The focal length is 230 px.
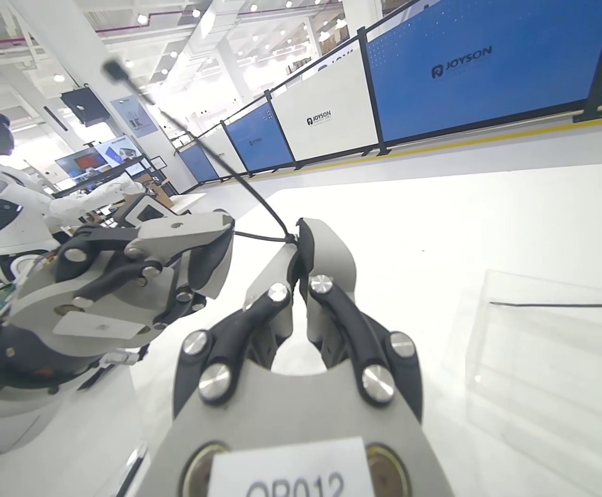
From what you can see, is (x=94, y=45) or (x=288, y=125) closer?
(x=288, y=125)

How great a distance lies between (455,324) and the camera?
0.207 metres

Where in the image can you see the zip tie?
[197,142]

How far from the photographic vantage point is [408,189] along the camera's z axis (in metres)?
0.431

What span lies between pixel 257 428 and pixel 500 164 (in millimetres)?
1938

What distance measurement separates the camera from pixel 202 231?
117 mm

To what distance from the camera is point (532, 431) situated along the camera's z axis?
0.138 metres

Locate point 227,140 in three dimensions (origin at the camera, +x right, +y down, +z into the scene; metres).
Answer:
(-1.245, -1.595, 3.431)

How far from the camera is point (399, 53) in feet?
5.671

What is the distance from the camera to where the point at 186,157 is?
168.97 inches

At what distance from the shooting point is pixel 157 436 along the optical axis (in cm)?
22.1

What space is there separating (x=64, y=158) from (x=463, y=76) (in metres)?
5.176

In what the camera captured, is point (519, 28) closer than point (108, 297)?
No

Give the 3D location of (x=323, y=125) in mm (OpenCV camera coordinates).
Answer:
(223, -1311, 2471)

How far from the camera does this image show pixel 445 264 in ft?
0.866

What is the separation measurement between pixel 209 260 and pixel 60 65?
5897 mm

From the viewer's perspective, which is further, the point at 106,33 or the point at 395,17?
the point at 106,33

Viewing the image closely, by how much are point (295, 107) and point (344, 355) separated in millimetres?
2914
